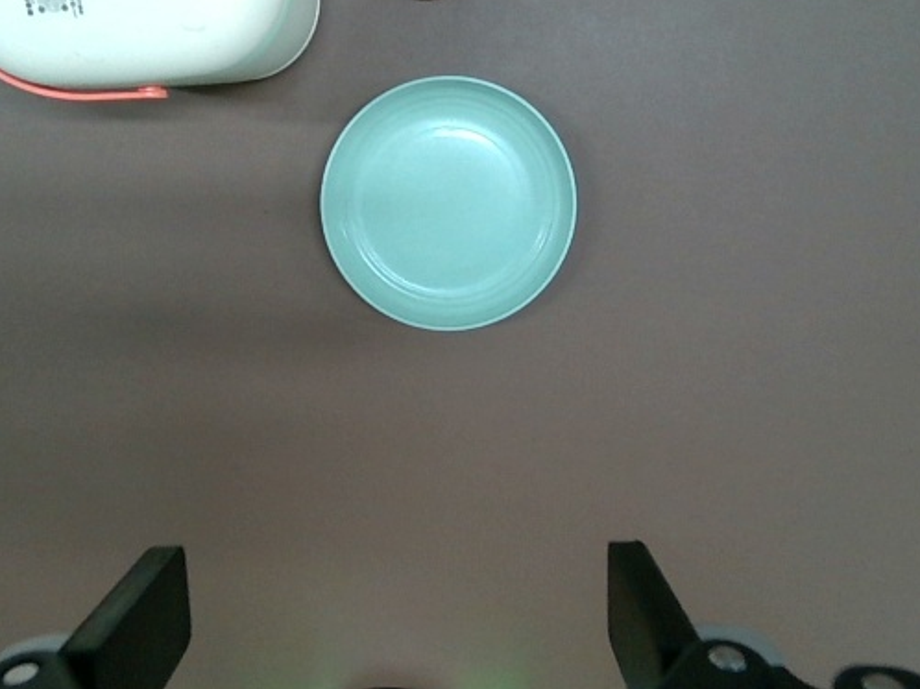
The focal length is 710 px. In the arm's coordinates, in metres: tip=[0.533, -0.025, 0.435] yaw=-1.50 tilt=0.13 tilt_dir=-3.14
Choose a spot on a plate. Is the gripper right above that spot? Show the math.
Plate: at (447, 202)
Going straight down, the gripper lands at: (444, 220)
Gap right in the image ~ 0.003 m
Gap up in the image ~ 0.014 m
Image right, in the arm's axes = (cos(yaw), sin(yaw)) = (cos(-1.50), sin(-1.50)) = (0.071, -0.997)
Image up, in the arm's axes = (-sin(yaw), cos(yaw)) = (0.997, 0.071)
Move = gap right * image right + gap up * image up = 0.003 * (0.071, -0.997) + 0.014 * (0.997, 0.071) = (0.014, -0.002) m
Target = tip + move = (0.533, -0.025) + (0.014, -0.002) = (0.547, -0.027) m
Length of the move = sqrt(0.014**2 + (-0.002)**2) = 0.014 m
Lined up (within 0.02 m)? 0.014 < 0.02, so yes
